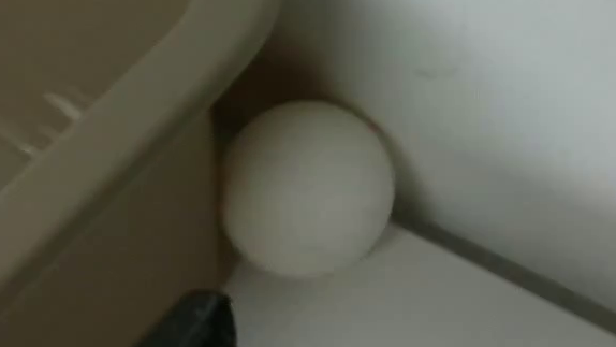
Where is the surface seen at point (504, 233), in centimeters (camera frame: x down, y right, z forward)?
(1.5, 4.9, 23.9)

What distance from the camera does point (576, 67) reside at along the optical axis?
0.568 ft

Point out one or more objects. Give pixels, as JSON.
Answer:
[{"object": "bin", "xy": [114, 234]}]

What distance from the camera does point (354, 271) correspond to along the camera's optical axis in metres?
0.23

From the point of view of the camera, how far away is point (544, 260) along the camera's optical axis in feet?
0.73

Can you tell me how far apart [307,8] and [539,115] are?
6.0 centimetres

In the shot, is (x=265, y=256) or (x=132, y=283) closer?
(x=132, y=283)

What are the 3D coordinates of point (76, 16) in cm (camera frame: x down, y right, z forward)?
(-3.5, -5.1, 22.3)

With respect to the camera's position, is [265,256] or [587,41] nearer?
[587,41]

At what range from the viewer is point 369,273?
0.748ft

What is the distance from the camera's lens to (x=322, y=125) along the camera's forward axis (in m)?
0.21

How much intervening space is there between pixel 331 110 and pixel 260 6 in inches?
2.72

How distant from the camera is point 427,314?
21.8cm

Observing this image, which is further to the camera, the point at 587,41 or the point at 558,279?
the point at 558,279

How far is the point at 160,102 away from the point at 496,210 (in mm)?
113

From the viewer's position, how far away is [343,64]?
229 mm

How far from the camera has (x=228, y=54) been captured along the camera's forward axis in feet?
0.49

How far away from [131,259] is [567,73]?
0.09 metres
